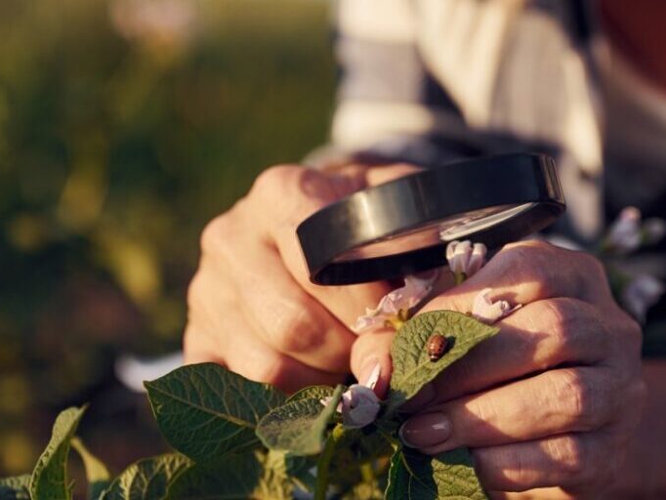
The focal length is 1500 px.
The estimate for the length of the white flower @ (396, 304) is 3 centimetres.
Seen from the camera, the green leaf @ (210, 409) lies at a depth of 47 centimetres.
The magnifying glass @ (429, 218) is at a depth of 47 centimetres.
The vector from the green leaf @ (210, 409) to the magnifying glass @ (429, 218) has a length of 9 centimetres.
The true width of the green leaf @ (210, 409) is 3 centimetres.
